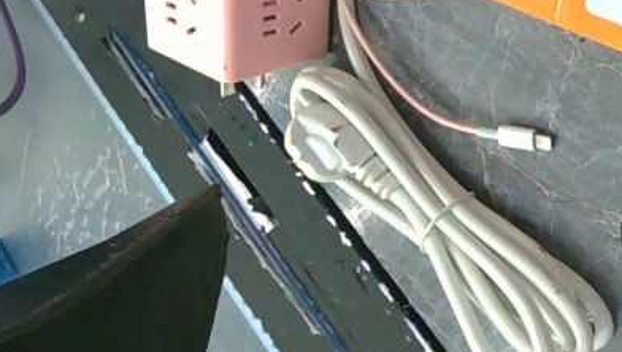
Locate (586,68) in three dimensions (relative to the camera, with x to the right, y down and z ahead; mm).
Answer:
(96, -37, 226)

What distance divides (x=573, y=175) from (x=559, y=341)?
6.1cm

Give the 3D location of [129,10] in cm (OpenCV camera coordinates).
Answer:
(-10.8, -10.2, 43.5)

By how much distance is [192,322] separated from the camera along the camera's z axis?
5.28 inches

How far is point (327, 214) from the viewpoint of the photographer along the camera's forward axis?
0.36 meters

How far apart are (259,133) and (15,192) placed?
0.39 metres

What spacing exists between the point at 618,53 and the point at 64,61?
41.5 centimetres

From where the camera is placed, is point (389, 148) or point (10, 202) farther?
point (10, 202)

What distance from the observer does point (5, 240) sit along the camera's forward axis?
753 millimetres

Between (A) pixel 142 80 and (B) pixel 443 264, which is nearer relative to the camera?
(B) pixel 443 264

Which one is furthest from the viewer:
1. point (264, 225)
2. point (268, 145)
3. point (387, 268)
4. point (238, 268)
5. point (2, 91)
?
point (2, 91)

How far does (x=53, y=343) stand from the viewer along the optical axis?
0.291 feet

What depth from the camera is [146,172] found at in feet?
1.59

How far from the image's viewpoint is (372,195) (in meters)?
0.30

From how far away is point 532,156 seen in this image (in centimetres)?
25.5

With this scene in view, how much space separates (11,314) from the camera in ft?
0.29

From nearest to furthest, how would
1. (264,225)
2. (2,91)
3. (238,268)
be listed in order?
(264,225), (238,268), (2,91)

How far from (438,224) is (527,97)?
62mm

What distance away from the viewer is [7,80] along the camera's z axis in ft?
2.02

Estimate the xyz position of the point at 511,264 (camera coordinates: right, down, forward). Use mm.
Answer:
(76, 34, 254)

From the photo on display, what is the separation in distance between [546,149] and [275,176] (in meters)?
0.17

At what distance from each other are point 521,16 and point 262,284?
0.24 metres
